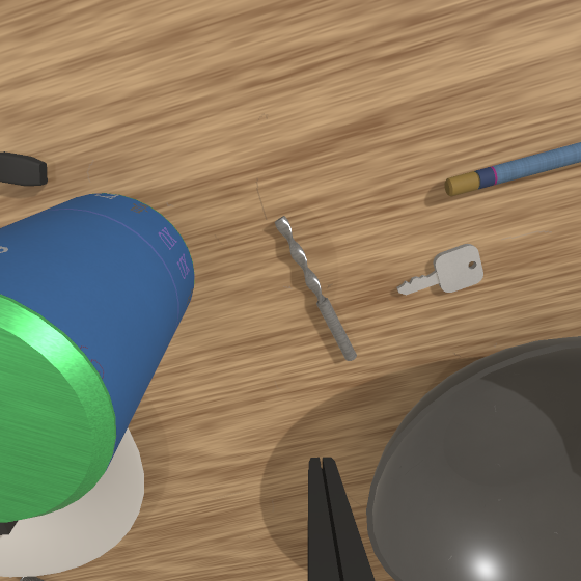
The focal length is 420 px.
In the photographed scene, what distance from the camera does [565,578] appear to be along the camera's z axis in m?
0.241

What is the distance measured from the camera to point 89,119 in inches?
6.91

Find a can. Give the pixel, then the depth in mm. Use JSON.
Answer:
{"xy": [80, 340], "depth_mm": 99}

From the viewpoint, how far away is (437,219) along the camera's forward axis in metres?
0.194

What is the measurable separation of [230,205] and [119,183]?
0.050 m

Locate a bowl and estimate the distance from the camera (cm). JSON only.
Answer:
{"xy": [487, 473], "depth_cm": 25.1}

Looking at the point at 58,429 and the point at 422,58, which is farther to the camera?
the point at 422,58

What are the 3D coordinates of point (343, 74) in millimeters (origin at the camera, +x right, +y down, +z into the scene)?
(22, -88, 170)

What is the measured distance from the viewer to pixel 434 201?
7.51 inches

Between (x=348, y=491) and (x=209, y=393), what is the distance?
110 mm

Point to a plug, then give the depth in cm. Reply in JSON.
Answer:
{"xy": [22, 170], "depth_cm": 17.6}

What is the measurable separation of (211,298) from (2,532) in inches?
6.31

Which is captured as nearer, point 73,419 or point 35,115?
point 73,419

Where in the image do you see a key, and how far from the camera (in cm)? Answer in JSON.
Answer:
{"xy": [449, 271], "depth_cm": 20.1}

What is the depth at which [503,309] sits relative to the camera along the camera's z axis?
0.213 meters

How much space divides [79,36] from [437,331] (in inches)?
8.14

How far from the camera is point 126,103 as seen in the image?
0.568 ft

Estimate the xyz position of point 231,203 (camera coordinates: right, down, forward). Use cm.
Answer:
(-2.7, -3.9, 19.0)

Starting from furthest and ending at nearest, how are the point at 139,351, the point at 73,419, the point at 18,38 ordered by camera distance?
the point at 18,38
the point at 139,351
the point at 73,419

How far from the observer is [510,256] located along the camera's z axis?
0.662 ft

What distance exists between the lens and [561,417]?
0.235 metres
